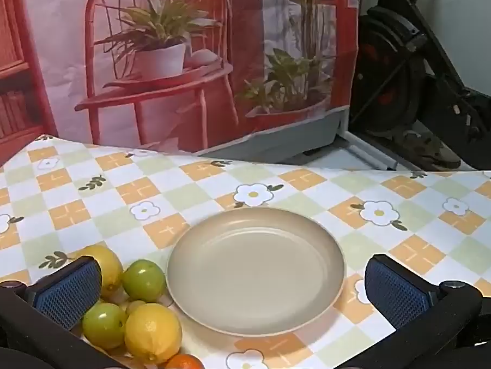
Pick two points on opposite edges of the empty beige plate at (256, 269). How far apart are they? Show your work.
Actual span ≈ 19.6 cm
Opposite edges: (166, 272), (345, 272)
Span in pixels = 345 − 166 = 179 px
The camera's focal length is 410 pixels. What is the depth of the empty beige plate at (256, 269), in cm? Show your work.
Depth = focal length × actual span ÷ span in pixels = 410 × 19.6 ÷ 179 = 44.9 cm
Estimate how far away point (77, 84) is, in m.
0.954
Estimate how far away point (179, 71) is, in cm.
109.1
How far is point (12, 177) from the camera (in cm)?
64.9
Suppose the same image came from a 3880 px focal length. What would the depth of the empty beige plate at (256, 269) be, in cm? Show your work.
Depth = focal length × actual span ÷ span in pixels = 3880 × 19.6 ÷ 179 = 424.8 cm
